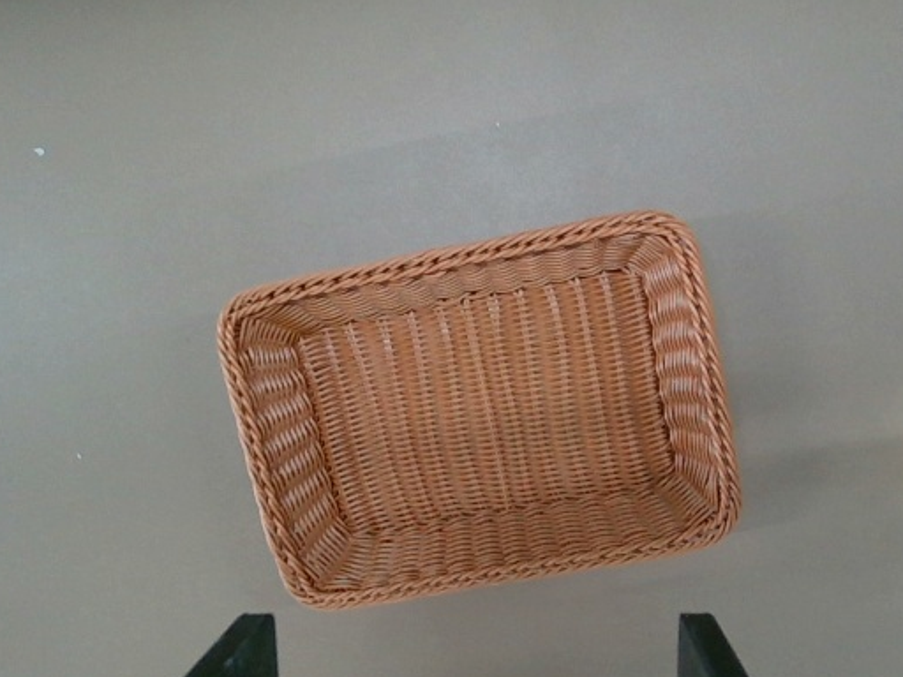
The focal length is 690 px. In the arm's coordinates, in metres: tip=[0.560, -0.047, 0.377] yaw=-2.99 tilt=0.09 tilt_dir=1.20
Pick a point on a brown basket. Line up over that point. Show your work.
Brown basket: at (491, 411)
Where the gripper would land: (530, 372)
Gap right in the picture ~ -0.032 m
Gap up in the picture ~ -0.031 m
Picture right, in the arm's axes = (cos(yaw), sin(yaw)) = (cos(-2.99), sin(-2.99)) = (-0.989, -0.151)
Picture up, in the arm's axes = (-sin(yaw), cos(yaw)) = (0.151, -0.989)
Move = gap right * picture right + gap up * picture up = -0.032 * (-0.989, -0.151) + (-0.031) * (0.151, -0.989) = (0.027, 0.035) m
Goal = tip + move = (0.560, -0.047) + (0.027, 0.035) = (0.587, -0.012) m
Length of the move = sqrt(0.027**2 + 0.035**2) = 0.044 m
Lined up before the move (within 0.02 m)? 0.044 >= 0.02, so no
